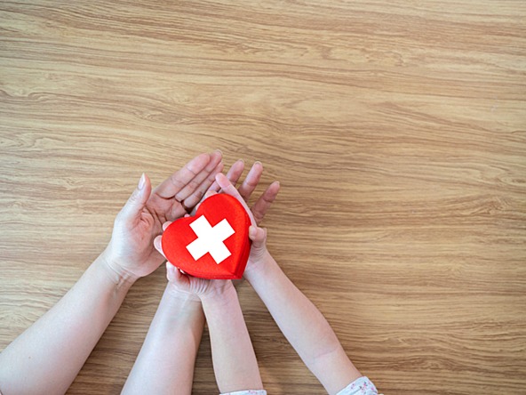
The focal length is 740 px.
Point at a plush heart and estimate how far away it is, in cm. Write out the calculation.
Location: (211, 239)
Edges: (171, 261), (249, 218)
Size in pixels = √((249 − 171)² + (261 − 218)²) = 89 px
True size ≈ 10.0 cm
Distance = focal length × true size / size in pixels = 740 × 10.0 / 89 = 83.1 cm
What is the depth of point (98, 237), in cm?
97.6
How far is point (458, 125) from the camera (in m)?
1.021
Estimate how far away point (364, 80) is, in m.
1.021
